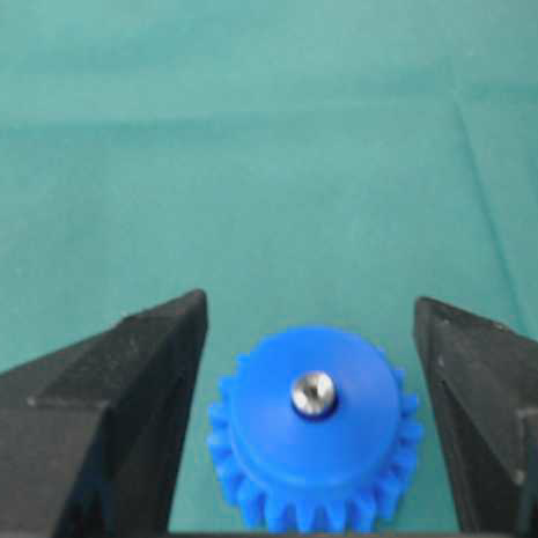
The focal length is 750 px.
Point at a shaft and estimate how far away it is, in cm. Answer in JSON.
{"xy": [314, 393], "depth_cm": 21.0}
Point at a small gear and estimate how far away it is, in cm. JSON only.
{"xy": [314, 432], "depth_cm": 20.8}
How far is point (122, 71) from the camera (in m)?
0.346
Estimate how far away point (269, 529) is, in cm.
21.7
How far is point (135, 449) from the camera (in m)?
0.125
